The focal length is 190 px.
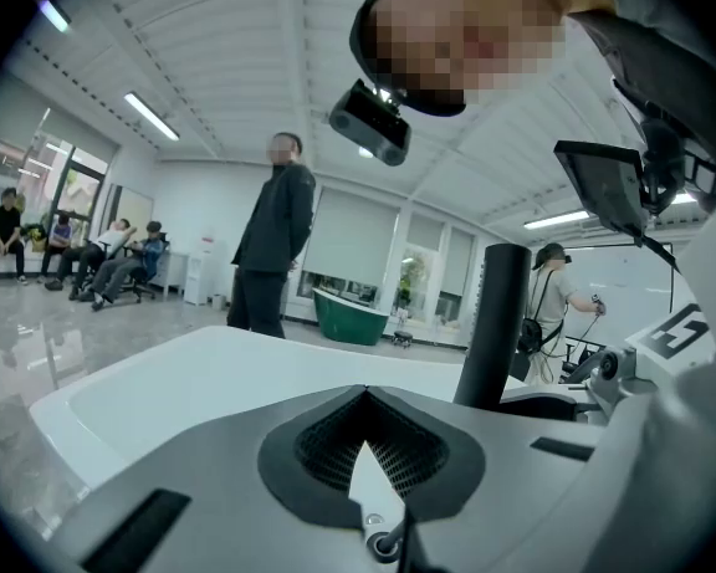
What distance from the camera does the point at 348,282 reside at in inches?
136.25

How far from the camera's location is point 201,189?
2.790 m

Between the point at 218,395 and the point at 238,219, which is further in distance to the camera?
the point at 238,219

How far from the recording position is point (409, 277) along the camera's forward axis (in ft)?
11.810

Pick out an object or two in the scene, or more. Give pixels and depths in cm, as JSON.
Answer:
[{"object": "standing person", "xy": [271, 234], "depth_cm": 97.0}]

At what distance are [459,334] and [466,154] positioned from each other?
3391 mm

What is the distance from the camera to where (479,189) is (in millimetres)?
2611

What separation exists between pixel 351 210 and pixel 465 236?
2.524 m

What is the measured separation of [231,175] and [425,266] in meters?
4.165

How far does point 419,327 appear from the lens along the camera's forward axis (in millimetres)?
3542

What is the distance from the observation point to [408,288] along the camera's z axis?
3610 millimetres

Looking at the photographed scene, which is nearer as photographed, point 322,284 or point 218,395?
point 218,395

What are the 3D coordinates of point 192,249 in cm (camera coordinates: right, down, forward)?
(-308.0, -72.2, 281.3)

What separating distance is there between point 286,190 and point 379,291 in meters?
2.788

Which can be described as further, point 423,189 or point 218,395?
point 423,189

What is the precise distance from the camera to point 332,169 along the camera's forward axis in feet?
9.873

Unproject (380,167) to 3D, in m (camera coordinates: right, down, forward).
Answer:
(0.372, -2.001, 2.833)

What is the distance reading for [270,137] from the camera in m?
2.394
